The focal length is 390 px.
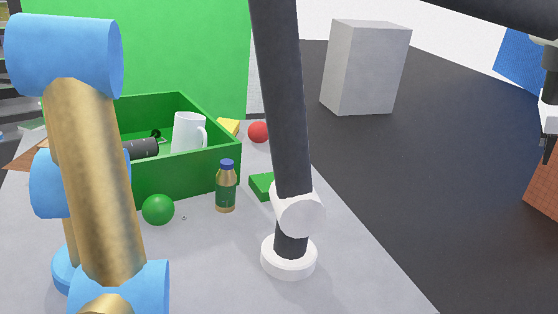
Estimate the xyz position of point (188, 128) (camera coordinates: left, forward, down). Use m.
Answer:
(0.218, 0.926, -0.068)

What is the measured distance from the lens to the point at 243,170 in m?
1.052

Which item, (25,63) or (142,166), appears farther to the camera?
(142,166)

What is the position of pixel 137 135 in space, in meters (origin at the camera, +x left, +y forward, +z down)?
(0.425, 1.163, -0.065)

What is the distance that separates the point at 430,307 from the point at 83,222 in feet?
1.943

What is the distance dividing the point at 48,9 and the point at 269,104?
112.4 centimetres

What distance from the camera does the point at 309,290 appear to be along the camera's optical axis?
700 millimetres

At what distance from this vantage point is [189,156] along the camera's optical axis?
863 mm

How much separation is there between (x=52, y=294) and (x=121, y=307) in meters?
0.228

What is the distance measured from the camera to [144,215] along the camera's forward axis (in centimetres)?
78.2

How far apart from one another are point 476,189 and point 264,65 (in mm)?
2233

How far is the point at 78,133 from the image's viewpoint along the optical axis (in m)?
0.500

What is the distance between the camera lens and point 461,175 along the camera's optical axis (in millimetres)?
2516

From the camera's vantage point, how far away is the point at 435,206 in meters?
2.154

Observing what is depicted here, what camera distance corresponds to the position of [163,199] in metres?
0.792

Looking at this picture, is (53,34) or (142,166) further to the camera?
(142,166)

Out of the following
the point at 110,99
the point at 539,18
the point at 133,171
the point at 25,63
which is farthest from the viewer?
the point at 133,171
